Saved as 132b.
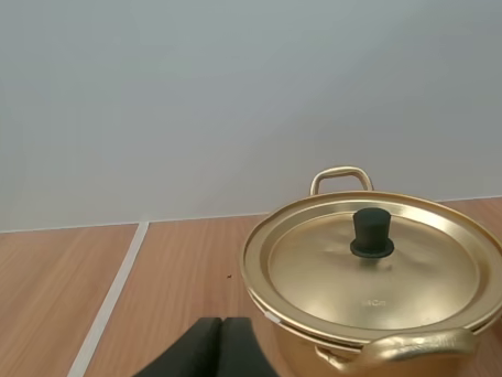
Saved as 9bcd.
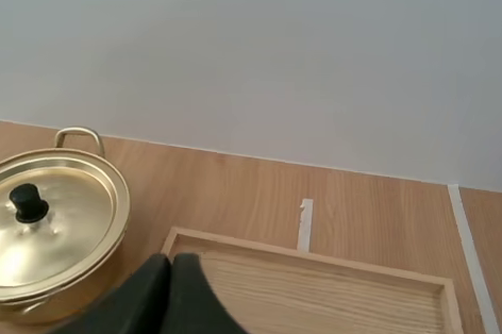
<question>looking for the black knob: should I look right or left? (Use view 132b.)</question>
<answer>Right</answer>
